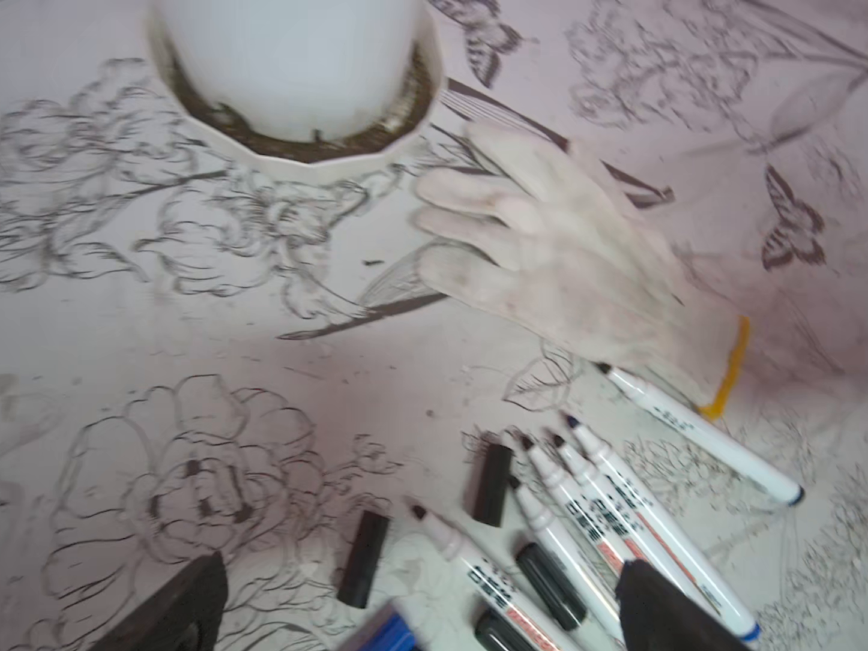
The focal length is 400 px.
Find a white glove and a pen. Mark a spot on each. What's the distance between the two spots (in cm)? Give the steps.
White glove: pixel (584, 278), depth ≈ 23.6 cm
Pen: pixel (636, 388), depth ≈ 22.2 cm
Offset across the image ≈ 6.3 cm
Depth offset = 23.6 - 22.2 = 1.4 cm
Straight-line distance = √(offset across the image² + depth offset²) = √(6.3² + 1.4²) = 6.5 cm
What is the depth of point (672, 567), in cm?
19.8
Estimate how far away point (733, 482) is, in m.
0.229
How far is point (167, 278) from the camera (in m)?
0.196
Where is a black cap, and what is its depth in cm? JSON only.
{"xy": [372, 526], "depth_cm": 17.3}
